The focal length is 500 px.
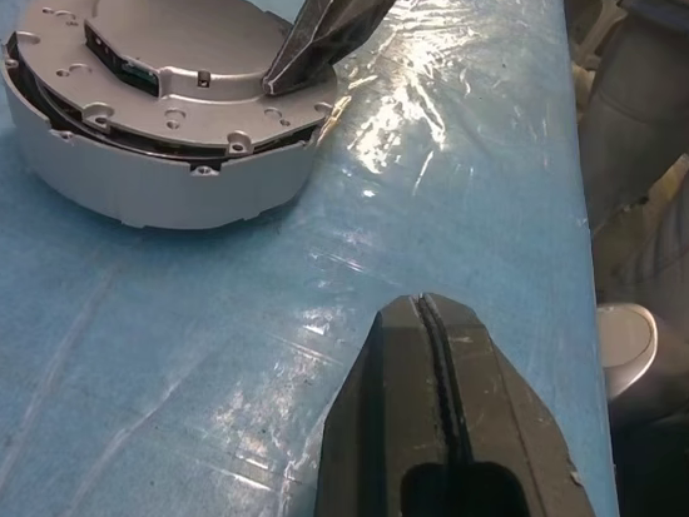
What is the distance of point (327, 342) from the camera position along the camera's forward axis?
0.14 meters

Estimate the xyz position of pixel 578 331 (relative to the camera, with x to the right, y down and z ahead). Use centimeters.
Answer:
(7.9, 2.5, 16.3)

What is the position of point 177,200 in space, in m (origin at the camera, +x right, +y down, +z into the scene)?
(-0.044, -0.015, 0.132)

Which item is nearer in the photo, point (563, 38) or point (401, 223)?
point (401, 223)

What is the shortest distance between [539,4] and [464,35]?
6.72 inches

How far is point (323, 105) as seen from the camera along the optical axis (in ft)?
0.48

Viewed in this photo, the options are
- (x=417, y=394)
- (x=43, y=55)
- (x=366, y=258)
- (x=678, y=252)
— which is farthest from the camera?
(x=678, y=252)

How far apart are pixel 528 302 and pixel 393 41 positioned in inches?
7.34

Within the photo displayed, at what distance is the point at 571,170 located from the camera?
9.14 inches

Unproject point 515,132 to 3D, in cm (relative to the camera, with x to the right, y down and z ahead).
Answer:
(8.5, -6.3, 24.3)

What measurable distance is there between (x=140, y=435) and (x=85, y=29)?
0.11 metres

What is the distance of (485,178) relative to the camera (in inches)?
8.20

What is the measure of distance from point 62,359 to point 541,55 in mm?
343

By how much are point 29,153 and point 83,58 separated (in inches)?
1.15

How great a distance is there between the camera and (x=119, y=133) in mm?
123

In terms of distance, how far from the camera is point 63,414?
10.8 centimetres

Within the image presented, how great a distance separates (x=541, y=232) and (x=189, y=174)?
13.6 cm

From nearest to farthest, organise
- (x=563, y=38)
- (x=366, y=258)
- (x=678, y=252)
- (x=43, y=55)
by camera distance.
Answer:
(x=43, y=55) < (x=366, y=258) < (x=563, y=38) < (x=678, y=252)

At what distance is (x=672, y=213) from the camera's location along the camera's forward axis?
2.319ft

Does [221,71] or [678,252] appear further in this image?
[678,252]

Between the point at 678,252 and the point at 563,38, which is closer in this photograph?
the point at 563,38

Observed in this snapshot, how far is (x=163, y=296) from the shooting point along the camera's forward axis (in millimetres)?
134

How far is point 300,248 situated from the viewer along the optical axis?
15.7 centimetres
